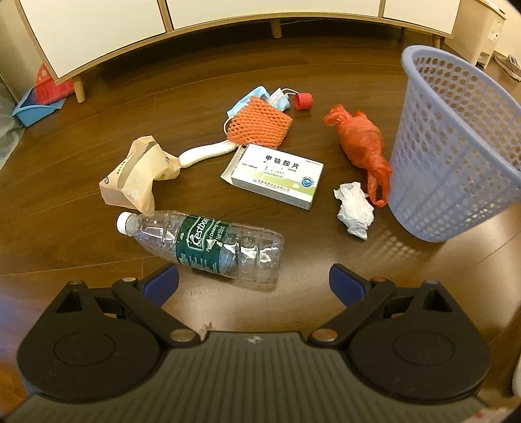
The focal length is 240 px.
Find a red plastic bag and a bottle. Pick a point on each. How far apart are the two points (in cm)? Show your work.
Red plastic bag: pixel (360, 138), depth ~ 32.6 cm
Bottle: pixel (243, 253), depth ~ 25.2 cm
Difference in the image plane ~ 22.7 cm
Depth difference = 32.6 - 25.2 = 7.4 cm
Straight-line distance = sqrt(difference in the image plane**2 + depth difference**2) = sqrt(22.7**2 + 7.4**2) = 23.9 cm
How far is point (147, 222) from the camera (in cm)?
28.2
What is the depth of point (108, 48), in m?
0.454
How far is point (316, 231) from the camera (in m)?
0.323
